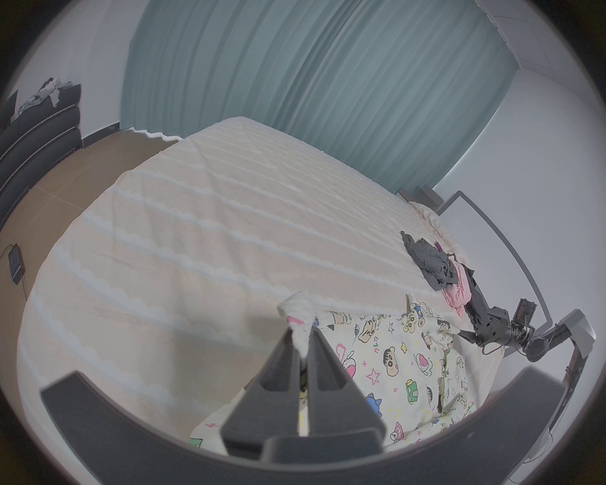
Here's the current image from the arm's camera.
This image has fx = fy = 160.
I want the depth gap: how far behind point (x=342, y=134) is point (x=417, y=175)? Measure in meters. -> Approximately 0.29 m
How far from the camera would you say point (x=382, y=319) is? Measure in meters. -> Approximately 0.27 m
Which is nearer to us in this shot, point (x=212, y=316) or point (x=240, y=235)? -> Point (x=212, y=316)
